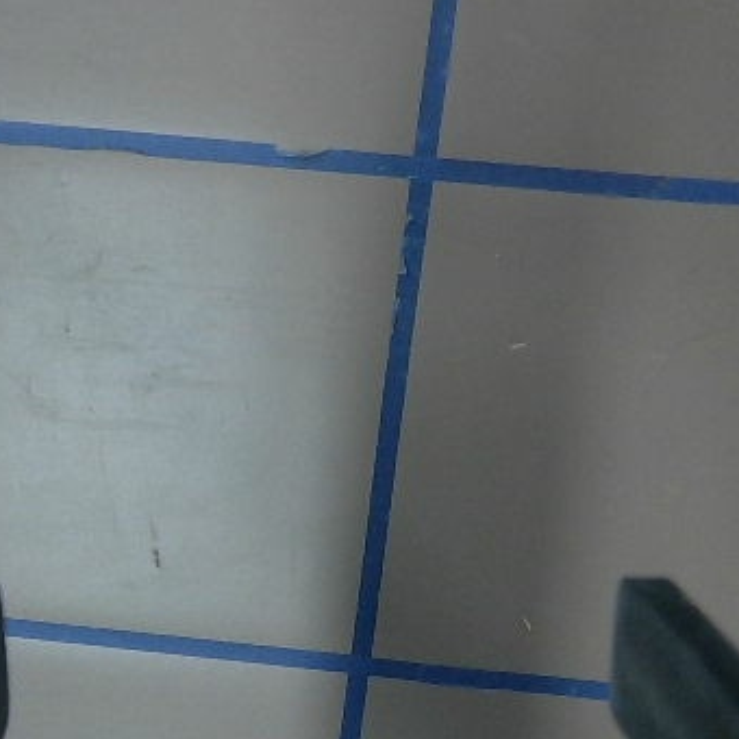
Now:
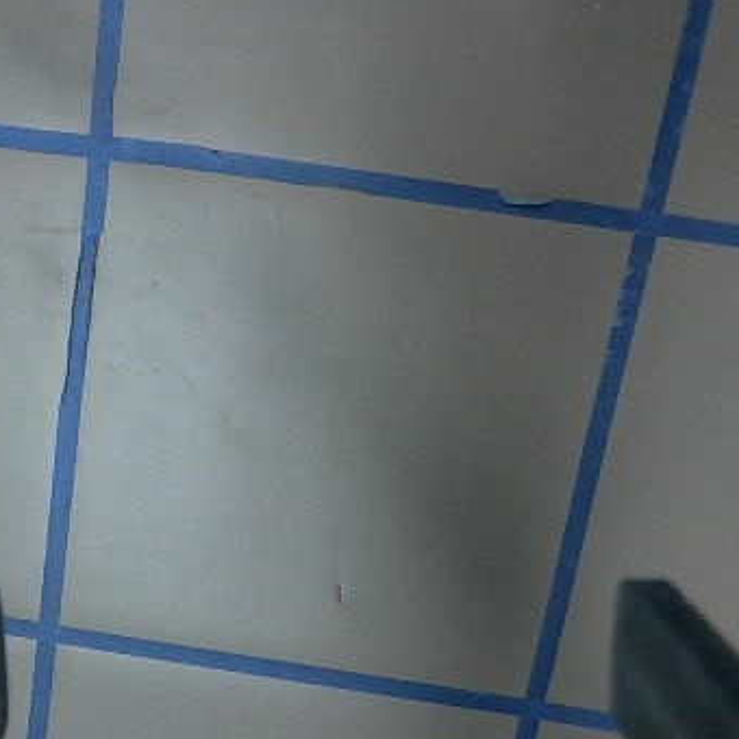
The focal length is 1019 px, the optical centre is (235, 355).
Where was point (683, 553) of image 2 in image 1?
[493, 499]
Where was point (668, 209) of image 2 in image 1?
[441, 153]
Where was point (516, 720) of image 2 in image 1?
[344, 677]
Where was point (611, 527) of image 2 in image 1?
[419, 476]
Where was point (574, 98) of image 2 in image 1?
[337, 47]
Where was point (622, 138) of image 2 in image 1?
[388, 83]
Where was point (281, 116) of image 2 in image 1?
[51, 82]
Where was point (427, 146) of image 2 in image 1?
[197, 104]
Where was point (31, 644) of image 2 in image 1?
out of view
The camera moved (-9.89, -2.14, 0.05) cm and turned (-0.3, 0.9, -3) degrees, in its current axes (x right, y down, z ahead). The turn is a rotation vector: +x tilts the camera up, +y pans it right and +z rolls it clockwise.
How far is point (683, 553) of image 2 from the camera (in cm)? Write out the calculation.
Match in image 1: (493, 499)
Lens distortion: small
Without the rotation = (493, 499) rotated by (0.3, -0.9, 3) degrees = (468, 506)
Shift in x = 468 - 683 = -215 px
Pixels from centre = 468 - 235 = 233 px
Depth = (focal length · move right - pixels from centre · move ahead) / shift = (1019 · (-9.89) - 233 · 0.05) / (-215) = (-10077.91 - 11.65) / (-215) = -10089.56 / (-215) = 46.9 cm
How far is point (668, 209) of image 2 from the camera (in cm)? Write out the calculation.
Match in image 1: (441, 153)
Lens distortion: small
Without the rotation = (441, 153) rotated by (0.3, -0.9, 3) degrees = (435, 159)
Shift in x = 435 - 668 = -233 px
Pixels from centre = 435 - 235 = 200 px
Depth = (focal length · move right - pixels from centre · move ahead) / shift = (1019 · (-9.89) - 200 · 0.05) / (-233) = (-10077.91 - 10) / (-233) = -10087.91 / (-233) = 43.3 cm
